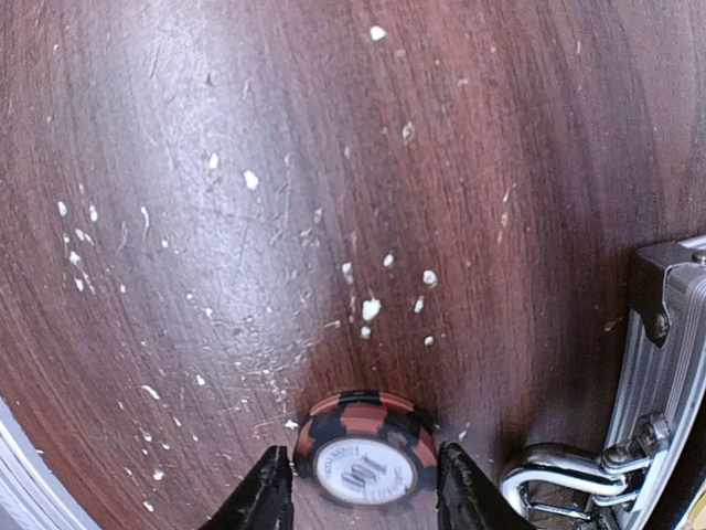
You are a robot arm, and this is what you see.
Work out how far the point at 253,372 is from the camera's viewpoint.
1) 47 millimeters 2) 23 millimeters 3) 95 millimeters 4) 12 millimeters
3

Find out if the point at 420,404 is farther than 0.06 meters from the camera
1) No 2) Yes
2

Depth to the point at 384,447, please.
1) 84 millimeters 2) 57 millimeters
1

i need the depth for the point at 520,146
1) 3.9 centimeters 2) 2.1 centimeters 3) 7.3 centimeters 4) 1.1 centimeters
3

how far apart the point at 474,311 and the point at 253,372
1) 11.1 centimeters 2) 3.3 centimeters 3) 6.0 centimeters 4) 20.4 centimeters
3

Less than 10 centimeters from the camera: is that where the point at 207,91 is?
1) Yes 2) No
1

